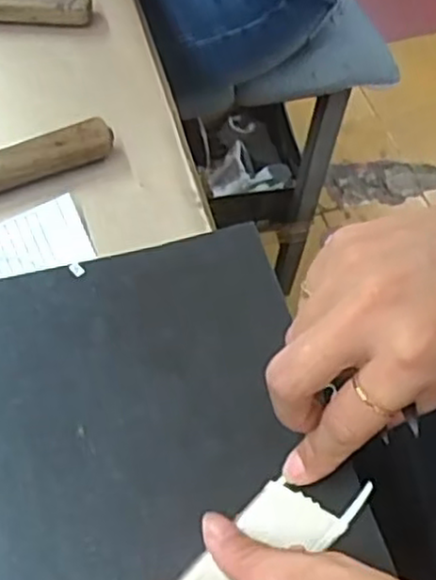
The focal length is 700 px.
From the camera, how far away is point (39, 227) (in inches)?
14.63

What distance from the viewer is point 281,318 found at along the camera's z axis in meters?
0.33

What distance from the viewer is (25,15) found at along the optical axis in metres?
0.46

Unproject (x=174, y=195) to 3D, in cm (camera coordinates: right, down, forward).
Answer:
(-2.5, -5.4, 40.0)

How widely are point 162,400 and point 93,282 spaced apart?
7.1 cm

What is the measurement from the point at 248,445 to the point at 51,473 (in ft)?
0.28

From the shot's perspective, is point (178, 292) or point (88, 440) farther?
point (178, 292)

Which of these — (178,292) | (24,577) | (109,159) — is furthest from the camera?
(109,159)

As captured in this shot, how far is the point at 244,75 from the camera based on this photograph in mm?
723

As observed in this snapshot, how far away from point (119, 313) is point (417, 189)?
3.590ft

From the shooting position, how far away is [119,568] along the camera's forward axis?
279 millimetres

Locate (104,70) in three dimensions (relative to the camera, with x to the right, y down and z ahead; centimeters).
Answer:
(-7.5, -14.5, 45.4)

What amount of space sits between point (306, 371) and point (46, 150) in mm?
208

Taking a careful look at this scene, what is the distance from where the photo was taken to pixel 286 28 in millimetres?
682

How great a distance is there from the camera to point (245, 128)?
44.78 inches

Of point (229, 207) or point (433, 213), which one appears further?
point (229, 207)

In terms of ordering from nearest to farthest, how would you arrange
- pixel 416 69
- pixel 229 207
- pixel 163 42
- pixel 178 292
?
pixel 178 292, pixel 163 42, pixel 229 207, pixel 416 69

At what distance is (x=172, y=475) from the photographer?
11.78 inches

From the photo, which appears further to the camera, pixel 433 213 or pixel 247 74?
pixel 247 74

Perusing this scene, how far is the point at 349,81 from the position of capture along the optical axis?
2.543ft

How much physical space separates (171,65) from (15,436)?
475 millimetres

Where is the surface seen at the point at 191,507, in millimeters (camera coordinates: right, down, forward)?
(-11, 89, 292)

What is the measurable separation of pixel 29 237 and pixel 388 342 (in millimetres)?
204
